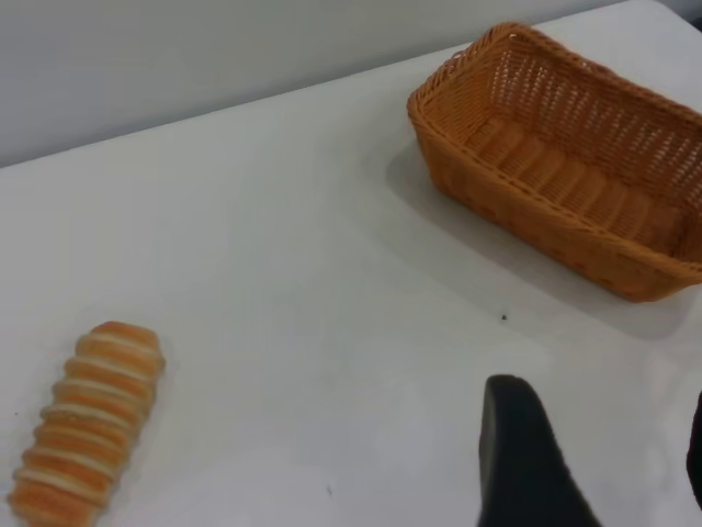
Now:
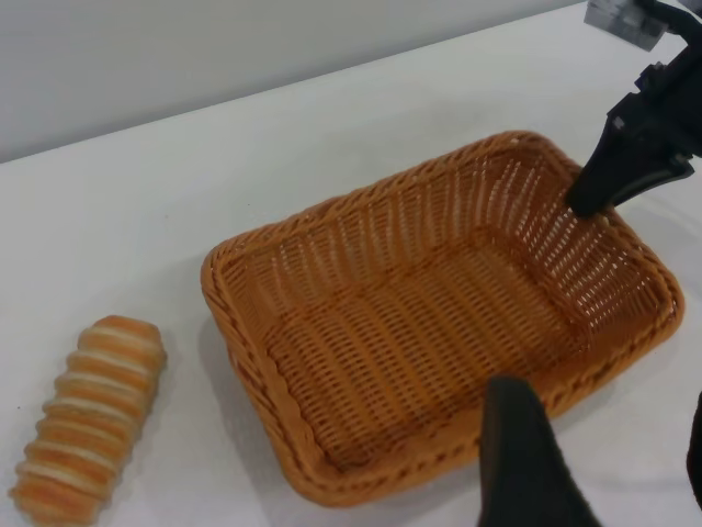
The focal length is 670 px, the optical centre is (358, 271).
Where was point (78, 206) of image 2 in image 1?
[77, 212]
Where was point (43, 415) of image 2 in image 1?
[40, 421]
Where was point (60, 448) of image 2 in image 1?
[58, 454]
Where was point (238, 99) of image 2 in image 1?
[237, 106]
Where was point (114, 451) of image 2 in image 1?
[112, 458]
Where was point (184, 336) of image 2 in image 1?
[183, 342]
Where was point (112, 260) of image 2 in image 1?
[111, 266]
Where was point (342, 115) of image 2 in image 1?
[341, 124]
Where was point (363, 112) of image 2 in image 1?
[362, 120]
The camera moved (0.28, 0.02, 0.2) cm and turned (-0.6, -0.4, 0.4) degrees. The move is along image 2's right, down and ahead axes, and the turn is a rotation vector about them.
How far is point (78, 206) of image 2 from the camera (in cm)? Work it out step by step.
In image 1: (77, 212)
Lens distortion: small
Corrected for the turn = (77, 212) rotated by (0.6, 0.4, -0.4) degrees = (82, 207)
Shift in x = 82 − 78 = 4 px, too small to triangulate
Depth ≈ 58.9 cm
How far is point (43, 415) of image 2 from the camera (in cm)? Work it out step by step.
In image 1: (40, 421)
Lens distortion: small
Corrected for the turn = (40, 421) rotated by (0.6, 0.4, -0.4) degrees = (47, 415)
Shift in x = 47 − 43 = 4 px, too small to triangulate
Depth ≈ 47.2 cm
